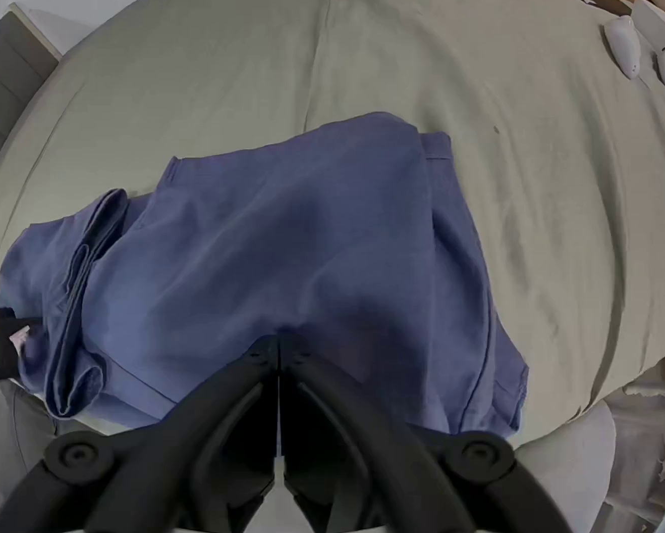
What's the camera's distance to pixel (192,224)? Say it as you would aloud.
seven inches
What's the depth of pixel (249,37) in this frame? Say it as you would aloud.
ten inches
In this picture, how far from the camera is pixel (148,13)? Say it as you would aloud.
sixteen inches
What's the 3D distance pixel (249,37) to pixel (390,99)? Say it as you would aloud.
eight inches
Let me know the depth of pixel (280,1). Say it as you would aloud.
eleven inches
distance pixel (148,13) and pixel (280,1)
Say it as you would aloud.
eighteen inches
